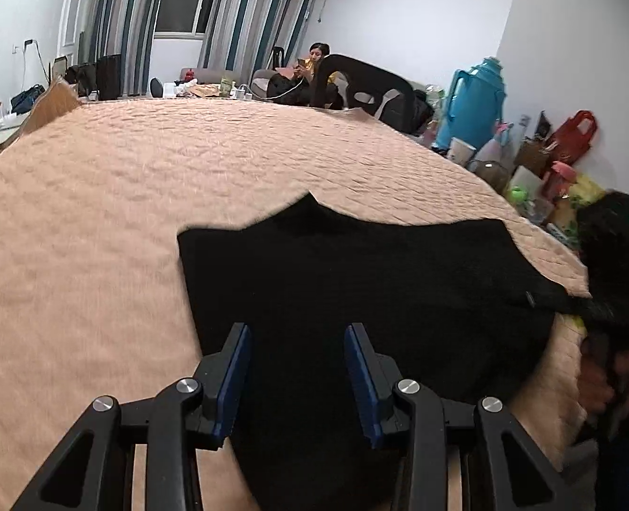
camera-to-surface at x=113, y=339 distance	5 inches.
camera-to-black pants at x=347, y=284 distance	8 inches.
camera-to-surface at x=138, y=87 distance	114 inches.
